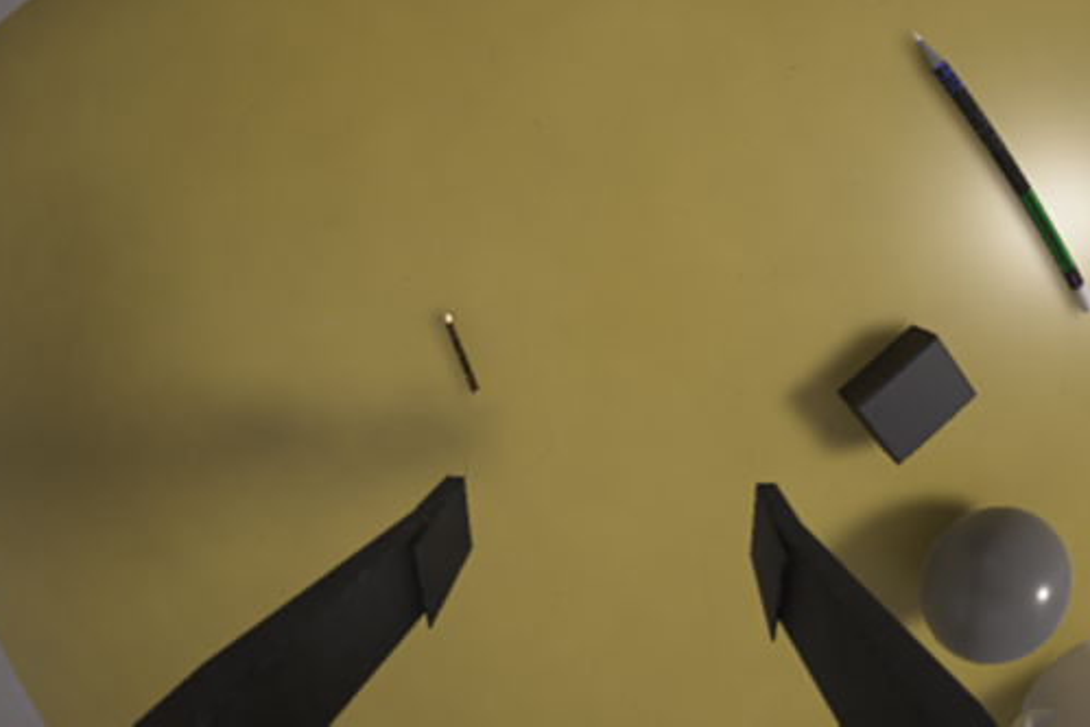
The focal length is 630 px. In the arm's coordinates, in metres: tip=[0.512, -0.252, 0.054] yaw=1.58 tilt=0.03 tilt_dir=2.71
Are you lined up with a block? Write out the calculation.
Block: at (907, 391)
Spot straight below the gripper: (623, 403)
Offset right in the picture ≈ 0.102 m
Offset up in the picture ≈ 0.011 m
Picture right, in the arm's axes = (cos(yaw), sin(yaw)) = (cos(1.58), sin(1.58)) = (-0.009, 1.000)
Picture up, in the arm's axes = (-sin(yaw), cos(yaw)) = (-1.000, -0.009)
Move = offset right · picture right + offset up · picture up = 0.102 · (-0.009, 1.000) + 0.011 · (-1.000, -0.009) = (-0.012, 0.102) m
New position = tip + move = (0.512, -0.252) + (-0.012, 0.102) = (0.500, -0.150) m
Distance to move = √((-0.012)² + 0.102²) = 0.103 m
Lined up (within 0.02 m)? 0.103 ≥ 0.02, so no
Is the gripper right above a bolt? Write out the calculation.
Bolt: at (459, 350)
Spot straight below the gripper: (623, 403)
Offset right in the picture ≈ -0.062 m
Offset up in the picture ≈ 0.021 m
Picture right, in the arm's axes = (cos(yaw), sin(yaw)) = (cos(1.58), sin(1.58)) = (-0.009, 1.000)
Picture up, in the arm's axes = (-sin(yaw), cos(yaw)) = (-1.000, -0.009)
Move = offset right · picture right + offset up · picture up = -0.062 · (-0.009, 1.000) + 0.021 · (-1.000, -0.009) = (-0.020, -0.062) m
New position = tip + move = (0.512, -0.252) + (-0.020, -0.062) = (0.492, -0.314) m
Distance to move = √((-0.020)² + (-0.062)²) = 0.065 m
Lined up (within 0.02 m)? 0.065 ≥ 0.02, so no
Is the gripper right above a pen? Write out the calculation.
Pen: at (1010, 173)
Spot straight below the gripper: (623, 403)
Offset right in the picture ≈ 0.152 m
Offset up in the picture ≈ 0.094 m
Picture right, in the arm's axes = (cos(yaw), sin(yaw)) = (cos(1.58), sin(1.58)) = (-0.009, 1.000)
Picture up, in the arm's axes = (-sin(yaw), cos(yaw)) = (-1.000, -0.009)
Move = offset right · picture right + offset up · picture up = 0.152 · (-0.009, 1.000) + 0.094 · (-1.000, -0.009) = (-0.095, 0.151) m
New position = tip + move = (0.512, -0.252) + (-0.095, 0.151) = (0.417, -0.101) m
Distance to move = √((-0.095)² + 0.151²) = 0.178 m
Lined up (within 0.02 m)? 0.178 ≥ 0.02, so no
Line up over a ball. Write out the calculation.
Ball: at (994, 586)
Spot straight below the gripper: (623, 403)
Offset right in the picture ≈ 0.136 m
Offset up in the picture ≈ -0.054 m
Picture right, in the arm's axes = (cos(yaw), sin(yaw)) = (cos(1.58), sin(1.58)) = (-0.009, 1.000)
Picture up, in the arm's axes = (-sin(yaw), cos(yaw)) = (-1.000, -0.009)
Move = offset right · picture right + offset up · picture up = 0.136 · (-0.009, 1.000) + (-0.054) · (-1.000, -0.009) = (0.053, 0.136) m
New position = tip + move = (0.512, -0.252) + (0.053, 0.136) = (0.565, -0.116) m
Distance to move = √(0.053² + 0.136²) = 0.146 m
Lined up before moving (within 0.02 m)? 0.146 ≥ 0.02, so no
